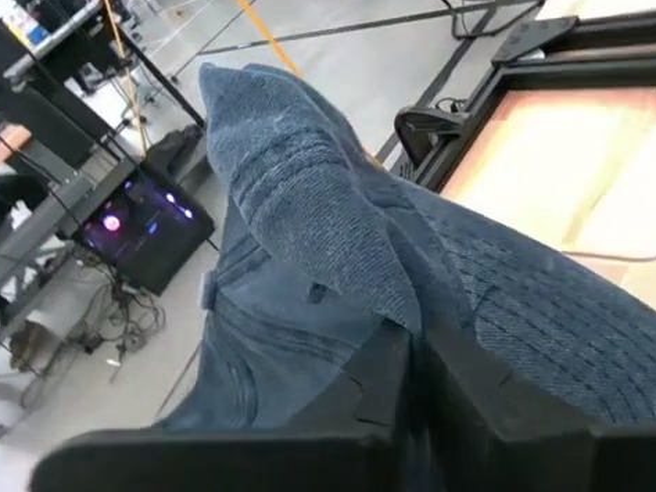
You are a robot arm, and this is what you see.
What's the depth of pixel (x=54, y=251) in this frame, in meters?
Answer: 2.356
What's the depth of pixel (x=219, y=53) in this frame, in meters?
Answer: 4.181
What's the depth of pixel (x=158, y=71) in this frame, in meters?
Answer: 2.653
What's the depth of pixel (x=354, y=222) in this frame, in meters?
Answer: 0.105
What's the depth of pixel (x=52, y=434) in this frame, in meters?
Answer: 1.992
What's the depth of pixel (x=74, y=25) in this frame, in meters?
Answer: 2.135
